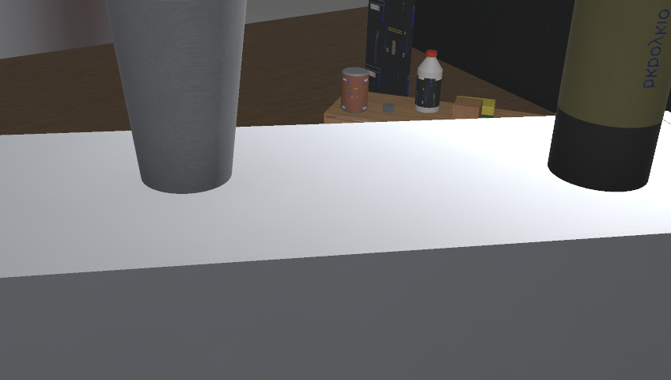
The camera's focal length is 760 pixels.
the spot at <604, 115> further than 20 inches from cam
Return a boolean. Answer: False
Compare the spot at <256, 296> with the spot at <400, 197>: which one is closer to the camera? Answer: spot at <256, 296>
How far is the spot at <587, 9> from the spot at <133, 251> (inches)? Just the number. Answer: 11
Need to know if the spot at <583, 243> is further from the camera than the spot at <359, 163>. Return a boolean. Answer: False
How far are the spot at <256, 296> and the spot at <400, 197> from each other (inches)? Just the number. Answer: 4
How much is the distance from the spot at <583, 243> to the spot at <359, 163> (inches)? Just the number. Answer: 6
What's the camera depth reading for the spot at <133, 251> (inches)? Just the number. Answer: 14
